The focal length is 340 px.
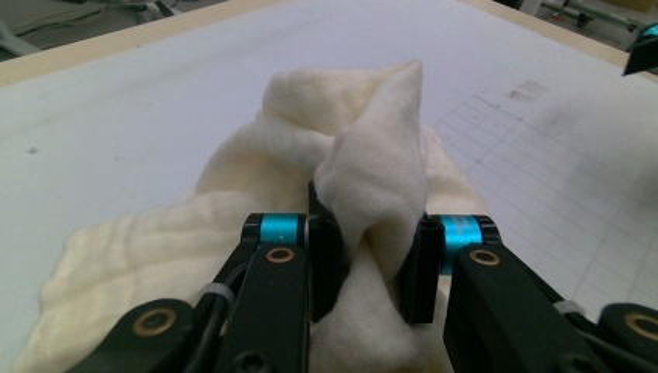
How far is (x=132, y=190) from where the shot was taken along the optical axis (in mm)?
221

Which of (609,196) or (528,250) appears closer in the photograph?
(528,250)

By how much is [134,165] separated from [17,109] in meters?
0.12

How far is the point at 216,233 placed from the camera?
0.17 m

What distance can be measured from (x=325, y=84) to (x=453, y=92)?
0.26 meters

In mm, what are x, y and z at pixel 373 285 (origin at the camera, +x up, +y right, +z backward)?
(-25, 11, -87)

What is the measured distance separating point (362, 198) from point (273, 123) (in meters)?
0.06

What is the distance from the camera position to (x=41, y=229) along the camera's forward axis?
198 mm

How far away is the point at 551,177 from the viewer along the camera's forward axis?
0.866 ft

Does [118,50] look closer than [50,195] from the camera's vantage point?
No

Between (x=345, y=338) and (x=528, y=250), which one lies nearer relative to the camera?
(x=345, y=338)

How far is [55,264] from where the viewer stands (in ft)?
0.61

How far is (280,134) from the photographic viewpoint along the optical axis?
4.86 inches

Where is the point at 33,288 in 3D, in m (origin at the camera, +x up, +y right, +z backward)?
(-0.053, -0.156, -0.176)

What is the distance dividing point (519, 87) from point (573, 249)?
0.19m

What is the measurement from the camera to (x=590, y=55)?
0.41 m

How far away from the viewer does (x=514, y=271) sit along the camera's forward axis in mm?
66
